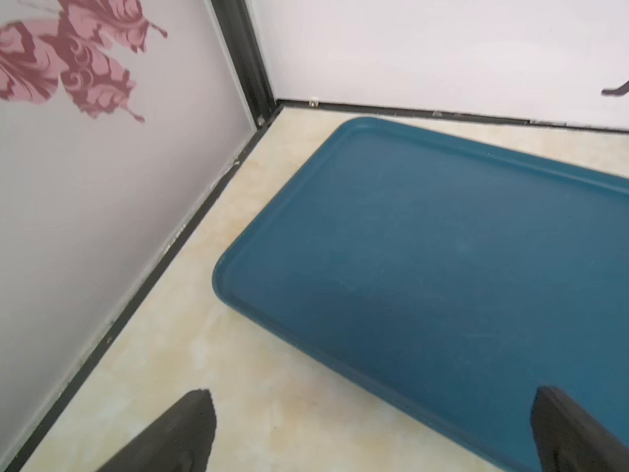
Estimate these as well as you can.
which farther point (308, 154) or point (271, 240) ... point (308, 154)
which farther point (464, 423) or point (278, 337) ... point (278, 337)
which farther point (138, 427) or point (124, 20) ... point (124, 20)
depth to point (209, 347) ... 11.4 in
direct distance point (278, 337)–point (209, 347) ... 2.1 in
